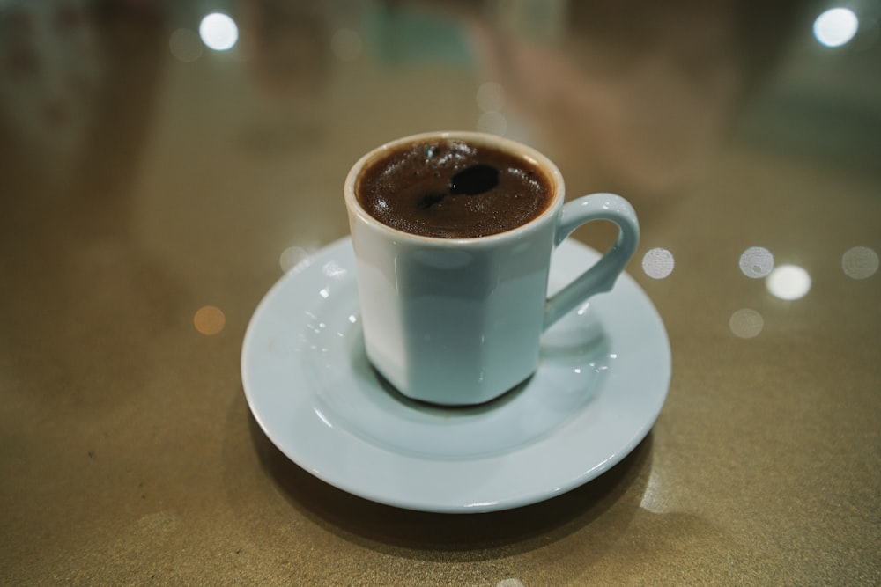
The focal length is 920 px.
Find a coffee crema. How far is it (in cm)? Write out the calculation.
Position in the image: (452, 188)
Endpoints: (355, 187), (551, 192)
Apparent size = √((551 - 355)² + (192 - 187)²) = 196 px
Actual size ≈ 5.5 cm
Distance = focal length × actual size / apparent size = 920 × 5.5 / 196 = 25.8 cm
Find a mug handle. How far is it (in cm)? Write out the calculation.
Position in the image: (610, 257)
Endpoints: (545, 329), (618, 195)
Apparent size = √((618 - 545)² + (329 - 195)²) = 153 px
Actual size ≈ 4.2 cm
Distance = focal length × actual size / apparent size = 920 × 4.2 / 153 = 25.3 cm
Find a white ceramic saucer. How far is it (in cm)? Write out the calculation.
Position in the image: (453, 443)
Endpoints: (245, 390), (661, 404)
Apparent size = √((661 - 245)² + (404 - 390)²) = 416 px
Actual size ≈ 11.2 cm
Distance = focal length × actual size / apparent size = 920 × 11.2 / 416 = 24.8 cm
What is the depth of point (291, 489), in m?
0.24
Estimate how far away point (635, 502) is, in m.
0.24
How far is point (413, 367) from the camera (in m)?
0.25
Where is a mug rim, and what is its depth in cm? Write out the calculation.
Position in the image: (469, 137)
Endpoints: (344, 187), (564, 183)
Apparent size = √((564 - 344)² + (187 - 183)²) = 220 px
Actual size ≈ 6.1 cm
Distance = focal length × actual size / apparent size = 920 × 6.1 / 220 = 25.5 cm
